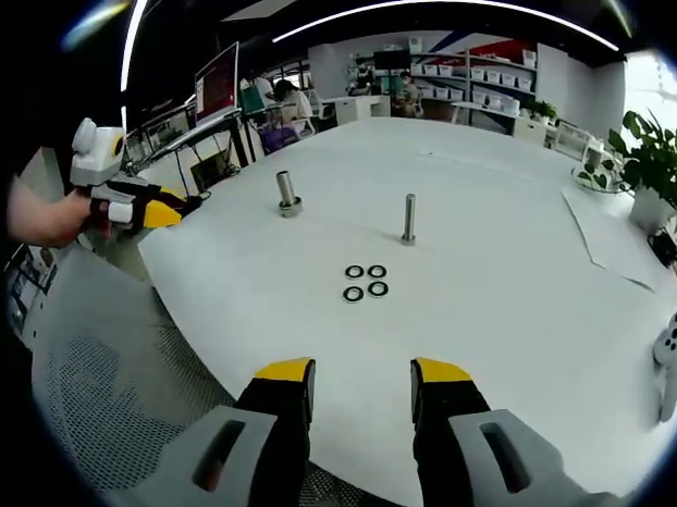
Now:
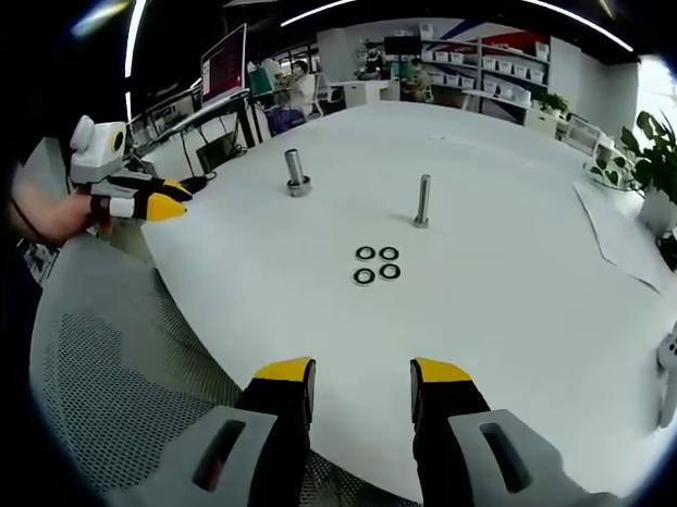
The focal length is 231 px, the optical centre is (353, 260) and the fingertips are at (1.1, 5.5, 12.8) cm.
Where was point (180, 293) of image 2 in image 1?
[175, 304]
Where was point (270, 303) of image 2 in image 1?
[263, 319]
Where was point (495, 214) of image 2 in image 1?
[482, 228]
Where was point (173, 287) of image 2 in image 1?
[169, 300]
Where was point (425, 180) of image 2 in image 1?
[410, 198]
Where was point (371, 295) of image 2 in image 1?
[361, 312]
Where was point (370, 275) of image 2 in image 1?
[359, 293]
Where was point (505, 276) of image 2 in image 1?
[492, 288]
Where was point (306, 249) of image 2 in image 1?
[297, 269]
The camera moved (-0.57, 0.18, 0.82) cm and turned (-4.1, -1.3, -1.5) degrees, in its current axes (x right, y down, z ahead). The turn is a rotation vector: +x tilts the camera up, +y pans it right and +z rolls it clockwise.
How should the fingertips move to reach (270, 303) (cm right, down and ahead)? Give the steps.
In image 1: (263, 319)
Lens distortion: small
Corrected for the turn = (263, 319) rotated by (4.1, 1.3, 1.5) degrees = (269, 299)
Parallax in y = 299 - 303 = -4 px, too small to triangulate
Estimated depth ≈ 19.9 cm
Right of the camera ≈ -7.6 cm
Down from the camera ≈ 3.9 cm
From the fingertips = (right, down, depth) - fingertips = (-7.6, 3.9, 19.9) - (1.1, 5.5, 12.8) = (-8.7, -1.6, 7.1) cm
Between the fingers? no
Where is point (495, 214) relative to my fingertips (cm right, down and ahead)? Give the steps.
In image 1: (482, 228)
Lens distortion: too large to triangulate
Estimated depth ≈ 25.4 cm
Right of the camera ≈ 18.4 cm
Down from the camera ≈ -5.9 cm
From the fingertips = (right, down, depth) - fingertips = (18.4, -5.9, 25.4) - (1.1, 5.5, 12.8) = (17.3, -11.4, 12.6) cm
Between the fingers? no
